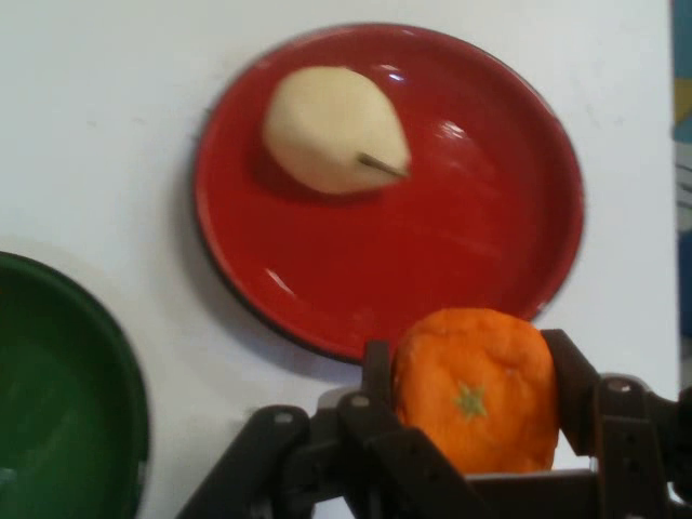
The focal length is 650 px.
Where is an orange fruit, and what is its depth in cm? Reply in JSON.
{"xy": [475, 389], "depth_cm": 15.7}
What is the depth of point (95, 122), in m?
0.427
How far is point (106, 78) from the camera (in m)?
0.441
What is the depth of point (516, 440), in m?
0.154
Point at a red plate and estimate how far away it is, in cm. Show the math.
Position in the image: (475, 239)
Edge pixels: (201, 230), (568, 138)
Apparent size = sqrt((568 - 201)^2 + (230 - 138)^2) = 378 px
Physical size ≈ 24.1 cm
Depth = focal length * physical size / apparent size = 650 * 24.1 / 378 = 41.4 cm
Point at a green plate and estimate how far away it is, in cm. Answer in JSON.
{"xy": [66, 367], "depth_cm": 35.8}
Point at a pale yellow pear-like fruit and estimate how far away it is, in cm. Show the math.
Position in the image: (331, 129)
Edge pixels: (264, 142), (398, 118)
Apparent size = sqrt((398 - 264)^2 + (142 - 118)^2) = 136 px
Physical size ≈ 8.3 cm
Depth = focal length * physical size / apparent size = 650 * 8.3 / 136 = 39.7 cm
